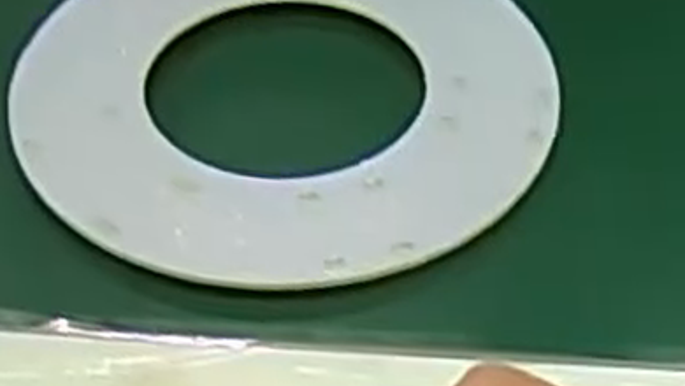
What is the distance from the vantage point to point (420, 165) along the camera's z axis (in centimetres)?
46.6

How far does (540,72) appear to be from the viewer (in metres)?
0.516

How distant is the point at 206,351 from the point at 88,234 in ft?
0.217

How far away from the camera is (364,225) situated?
449 mm

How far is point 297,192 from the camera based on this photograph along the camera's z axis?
46.0 cm

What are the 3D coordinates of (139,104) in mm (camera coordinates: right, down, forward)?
(-73, -32, 498)

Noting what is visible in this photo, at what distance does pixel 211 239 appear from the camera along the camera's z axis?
0.451 metres

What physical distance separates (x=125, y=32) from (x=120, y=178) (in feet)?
0.229

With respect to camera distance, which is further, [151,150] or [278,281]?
[151,150]

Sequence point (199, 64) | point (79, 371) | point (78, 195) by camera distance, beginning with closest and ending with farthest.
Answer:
point (79, 371), point (78, 195), point (199, 64)

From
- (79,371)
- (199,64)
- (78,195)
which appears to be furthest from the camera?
(199,64)

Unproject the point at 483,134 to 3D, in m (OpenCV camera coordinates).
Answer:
(0.049, -0.020, 0.483)

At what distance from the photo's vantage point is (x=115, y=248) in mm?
454

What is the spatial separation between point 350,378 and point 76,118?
0.482 ft

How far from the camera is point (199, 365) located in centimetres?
41.4

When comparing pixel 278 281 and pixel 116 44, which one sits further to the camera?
pixel 116 44

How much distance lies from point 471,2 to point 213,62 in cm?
10.3

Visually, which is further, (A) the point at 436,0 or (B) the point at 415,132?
(A) the point at 436,0

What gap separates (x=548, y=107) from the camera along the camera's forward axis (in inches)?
19.77

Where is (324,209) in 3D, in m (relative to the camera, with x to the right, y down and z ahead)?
(-0.006, 0.006, 0.454)

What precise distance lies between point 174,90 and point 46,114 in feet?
0.155

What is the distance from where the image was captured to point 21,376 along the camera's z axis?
1.339 ft
